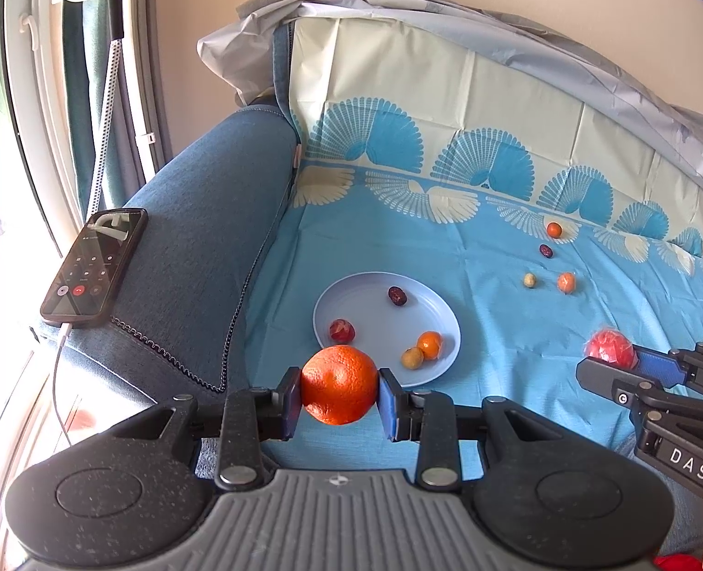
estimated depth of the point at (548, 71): 58.9 centimetres
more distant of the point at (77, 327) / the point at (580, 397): the point at (580, 397)
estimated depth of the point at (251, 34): 57.6 centimetres
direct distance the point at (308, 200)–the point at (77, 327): 55.0 centimetres
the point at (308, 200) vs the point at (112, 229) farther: the point at (308, 200)
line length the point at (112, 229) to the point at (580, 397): 64.0 centimetres
